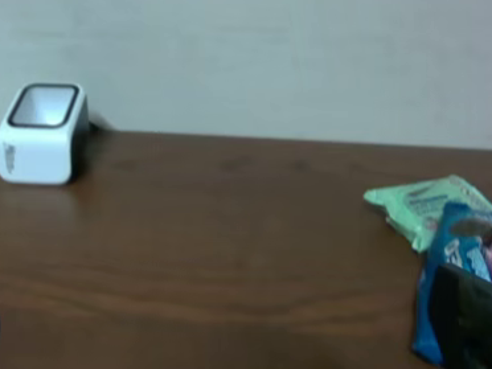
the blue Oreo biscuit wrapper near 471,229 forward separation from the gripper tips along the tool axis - 231 mm
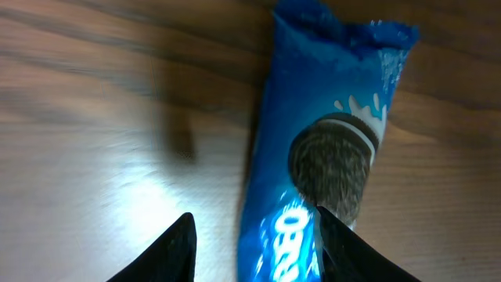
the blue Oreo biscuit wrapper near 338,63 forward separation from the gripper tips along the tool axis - 35 mm
